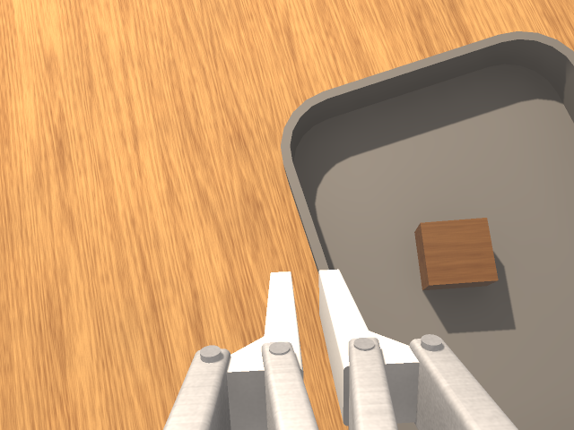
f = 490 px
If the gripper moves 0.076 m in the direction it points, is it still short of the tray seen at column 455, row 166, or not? yes
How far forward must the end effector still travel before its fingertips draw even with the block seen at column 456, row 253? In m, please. approximately 0.098 m
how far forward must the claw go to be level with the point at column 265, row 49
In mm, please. approximately 213 mm
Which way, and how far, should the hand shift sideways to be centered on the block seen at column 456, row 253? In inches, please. 3.5 in to the right
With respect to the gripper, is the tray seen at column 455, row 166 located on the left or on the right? right
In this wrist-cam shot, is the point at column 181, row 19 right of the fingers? no
